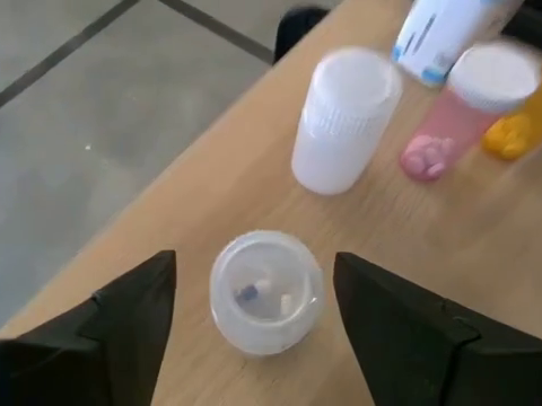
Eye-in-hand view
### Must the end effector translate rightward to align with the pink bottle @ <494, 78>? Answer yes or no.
Yes

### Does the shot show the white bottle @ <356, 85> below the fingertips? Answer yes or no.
No.

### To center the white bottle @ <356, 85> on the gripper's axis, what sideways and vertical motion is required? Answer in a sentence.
Move 3.5 cm to the right and 5.2 cm up.

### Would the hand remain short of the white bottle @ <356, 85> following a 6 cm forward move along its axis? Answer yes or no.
No

